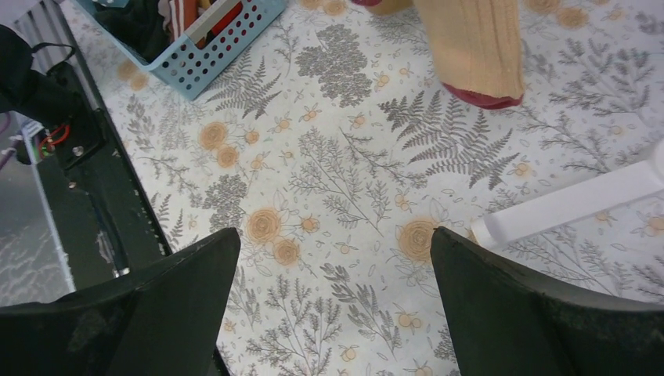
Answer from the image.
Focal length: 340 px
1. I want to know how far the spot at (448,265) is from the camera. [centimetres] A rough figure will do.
Around 13cm.
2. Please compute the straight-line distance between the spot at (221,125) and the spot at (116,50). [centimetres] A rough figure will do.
Around 27cm.
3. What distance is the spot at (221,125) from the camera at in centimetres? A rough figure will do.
Around 44cm.
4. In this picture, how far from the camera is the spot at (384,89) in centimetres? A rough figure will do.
Around 40cm.
